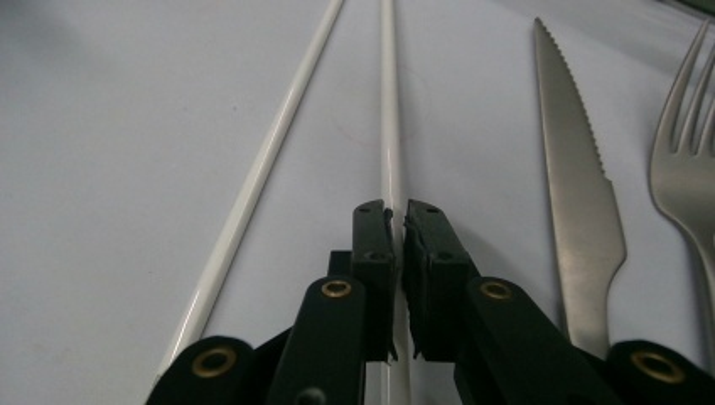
Measure the straight-line distance from the fork at (687, 159) to the serrated knife at (579, 184).
Answer:
37 millimeters
Looking at the picture, what's the actual width of the serrated knife?
Answer:
19 millimeters
hey which is further back, the loose chopstick or the serrated knife
Answer:
the loose chopstick
